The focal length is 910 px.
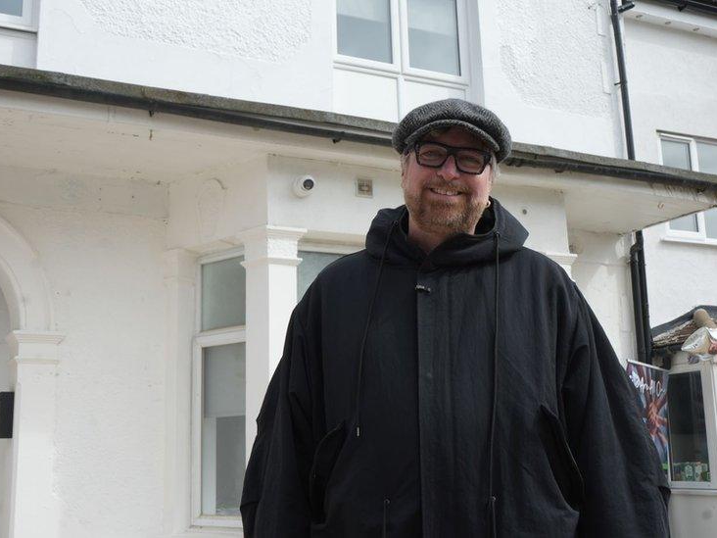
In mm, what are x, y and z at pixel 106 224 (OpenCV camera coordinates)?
(-1781, -311, 6358)

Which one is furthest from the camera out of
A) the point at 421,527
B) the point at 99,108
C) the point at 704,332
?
the point at 704,332

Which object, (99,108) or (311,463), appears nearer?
(311,463)

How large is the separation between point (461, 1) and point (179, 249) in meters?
3.38

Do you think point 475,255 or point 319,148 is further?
point 319,148

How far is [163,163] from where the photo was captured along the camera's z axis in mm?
6119

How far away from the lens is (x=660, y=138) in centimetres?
954

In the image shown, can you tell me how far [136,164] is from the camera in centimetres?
612

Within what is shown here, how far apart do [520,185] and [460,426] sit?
5.16m

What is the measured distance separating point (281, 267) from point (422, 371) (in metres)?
3.86

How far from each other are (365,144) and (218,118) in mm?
1055

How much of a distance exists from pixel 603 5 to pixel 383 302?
7.12 meters

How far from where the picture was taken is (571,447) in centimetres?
216

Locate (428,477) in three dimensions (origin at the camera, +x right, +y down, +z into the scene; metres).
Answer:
(0.16, 0.47, 2.05)

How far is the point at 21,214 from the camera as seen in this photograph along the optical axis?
6.13m

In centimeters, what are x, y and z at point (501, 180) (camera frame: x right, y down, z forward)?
(107, -66, 682)

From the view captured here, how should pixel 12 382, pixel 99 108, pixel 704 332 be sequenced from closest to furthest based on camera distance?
pixel 99 108
pixel 12 382
pixel 704 332

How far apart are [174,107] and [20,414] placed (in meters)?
2.27

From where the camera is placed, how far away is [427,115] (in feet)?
7.49

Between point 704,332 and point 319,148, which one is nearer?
point 319,148

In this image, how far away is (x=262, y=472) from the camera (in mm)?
2399

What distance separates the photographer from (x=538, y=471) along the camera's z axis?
207cm

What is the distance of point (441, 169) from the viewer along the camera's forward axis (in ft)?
7.48
